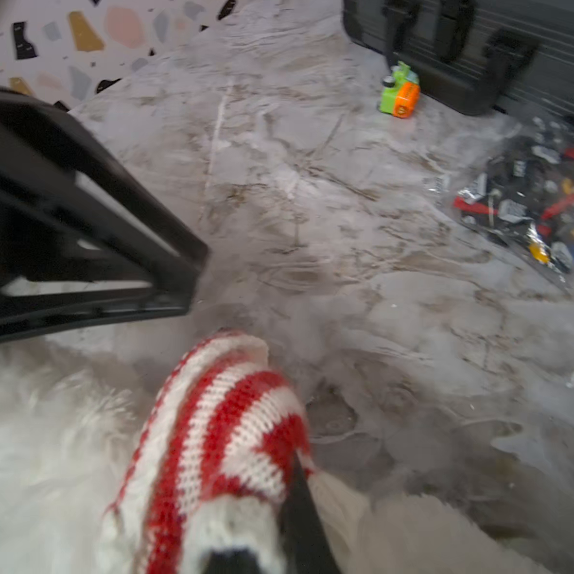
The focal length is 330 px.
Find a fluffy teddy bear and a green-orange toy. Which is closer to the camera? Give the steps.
Fluffy teddy bear: pixel (5, 447), depth: about 10.5 cm
Green-orange toy: pixel (398, 93), depth: about 32.8 cm
Compare the depths: 10.5 < 32.8
Closer to the camera: fluffy teddy bear
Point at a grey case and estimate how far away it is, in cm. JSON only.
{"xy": [568, 46], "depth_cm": 24.6}
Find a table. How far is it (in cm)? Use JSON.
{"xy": [367, 275], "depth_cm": 26.1}
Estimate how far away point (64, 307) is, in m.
0.105
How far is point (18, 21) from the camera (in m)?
0.450
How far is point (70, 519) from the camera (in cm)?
9.5
